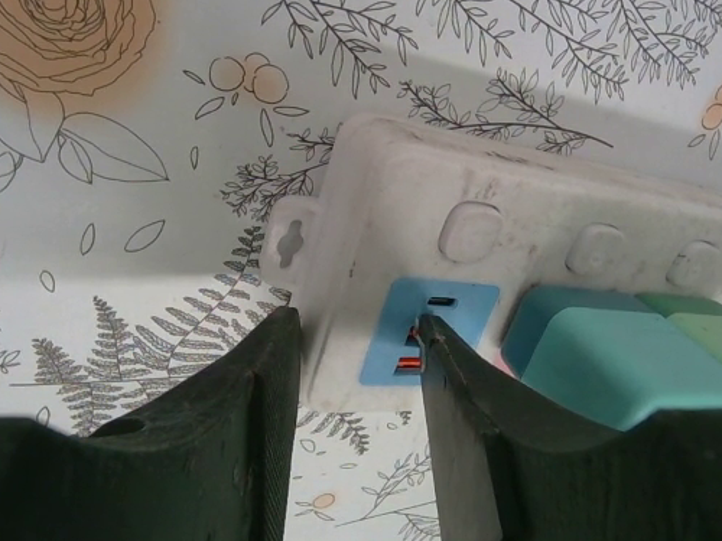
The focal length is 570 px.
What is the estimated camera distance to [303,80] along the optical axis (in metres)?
0.137

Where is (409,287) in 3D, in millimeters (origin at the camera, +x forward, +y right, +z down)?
(141, 12, 4)

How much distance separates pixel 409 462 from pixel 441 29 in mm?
162

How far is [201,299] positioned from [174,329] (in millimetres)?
12

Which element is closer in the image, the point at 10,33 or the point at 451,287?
the point at 10,33

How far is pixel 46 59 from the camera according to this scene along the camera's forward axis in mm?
117

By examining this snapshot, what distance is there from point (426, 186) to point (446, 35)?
4.5 cm

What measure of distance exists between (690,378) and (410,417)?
0.346ft

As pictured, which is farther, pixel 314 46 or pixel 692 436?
pixel 314 46

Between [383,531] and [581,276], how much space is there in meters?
0.149

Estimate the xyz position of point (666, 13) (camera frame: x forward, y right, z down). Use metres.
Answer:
(0.162, 0.089, -0.075)

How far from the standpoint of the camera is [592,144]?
0.178 m

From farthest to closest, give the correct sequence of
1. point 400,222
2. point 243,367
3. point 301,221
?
point 301,221 → point 400,222 → point 243,367

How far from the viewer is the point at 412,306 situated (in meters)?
0.145

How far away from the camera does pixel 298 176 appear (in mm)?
150

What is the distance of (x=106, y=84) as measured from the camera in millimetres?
123

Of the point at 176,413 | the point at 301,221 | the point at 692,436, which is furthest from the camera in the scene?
the point at 301,221

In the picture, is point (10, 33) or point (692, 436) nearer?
point (692, 436)

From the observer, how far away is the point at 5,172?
0.411 ft

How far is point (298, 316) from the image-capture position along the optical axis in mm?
141

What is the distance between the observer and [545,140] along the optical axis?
0.171 metres

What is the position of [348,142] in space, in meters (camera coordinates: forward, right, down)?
(0.140, -0.003, -0.032)
